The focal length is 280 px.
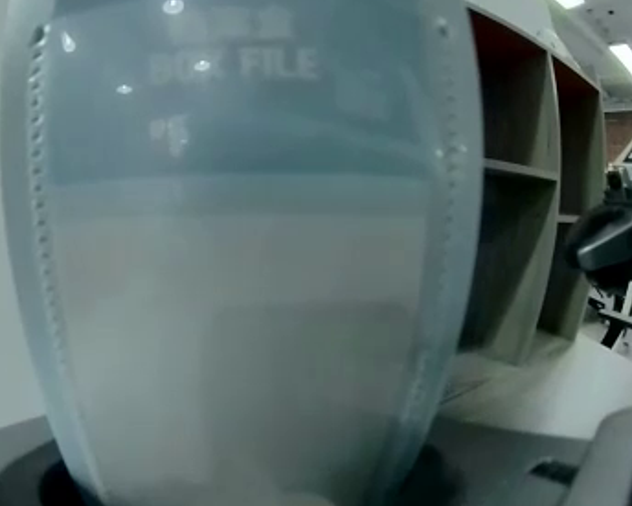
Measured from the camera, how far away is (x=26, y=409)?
0.998 ft

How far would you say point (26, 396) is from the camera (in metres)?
0.30

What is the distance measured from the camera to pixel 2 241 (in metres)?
0.26

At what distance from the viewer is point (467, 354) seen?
1.847 ft
